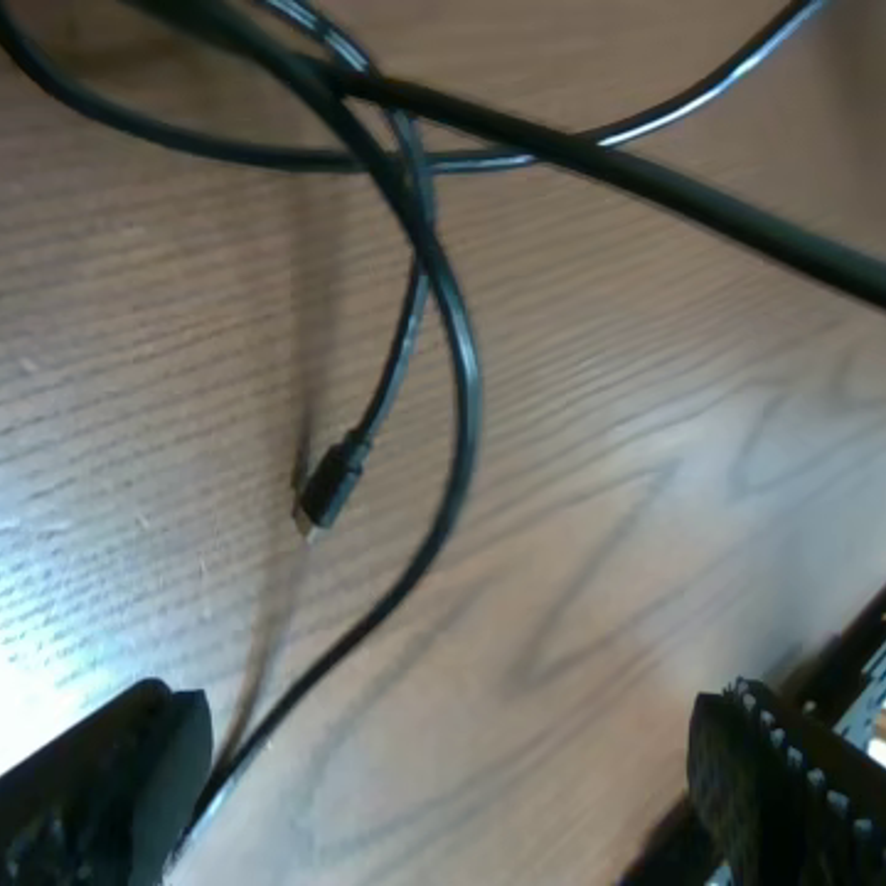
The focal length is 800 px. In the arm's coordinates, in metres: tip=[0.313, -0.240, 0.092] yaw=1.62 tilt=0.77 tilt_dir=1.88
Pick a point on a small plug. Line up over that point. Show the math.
Small plug: at (331, 483)
Going straight down, the gripper lands at: (113, 505)
Gap right in the picture ~ 0.049 m
Gap up in the picture ~ -0.003 m
Picture right, in the arm's axes = (cos(yaw), sin(yaw)) = (cos(1.62), sin(1.62)) = (-0.049, 0.999)
Picture up, in the arm's axes = (-sin(yaw), cos(yaw)) = (-0.999, -0.049)
Move = gap right * picture right + gap up * picture up = 0.049 * (-0.049, 0.999) + (-0.003) * (-0.999, -0.049) = (0.001, 0.049) m
Target = tip + move = (0.313, -0.240) + (0.001, 0.049) = (0.314, -0.191) m
Distance to move = sqrt(0.001**2 + 0.049**2) = 0.049 m
Already lined up (within 0.02 m)? 0.049 >= 0.02, so no
